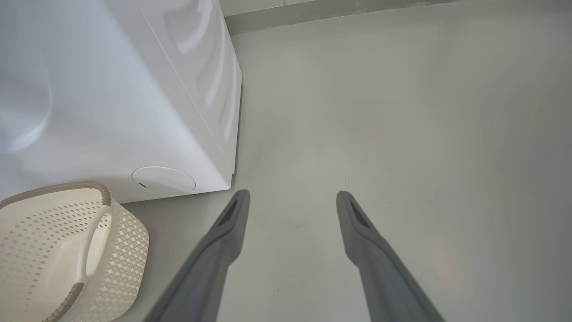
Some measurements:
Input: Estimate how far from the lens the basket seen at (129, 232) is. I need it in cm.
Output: about 35.5 centimeters
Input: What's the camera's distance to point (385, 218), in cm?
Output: about 37.2 centimeters
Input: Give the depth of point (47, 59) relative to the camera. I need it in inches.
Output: about 8.0 inches
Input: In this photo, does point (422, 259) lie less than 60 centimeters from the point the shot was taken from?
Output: yep
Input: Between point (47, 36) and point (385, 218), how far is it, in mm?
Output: about 481 millimeters
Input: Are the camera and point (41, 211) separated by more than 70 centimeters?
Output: nope
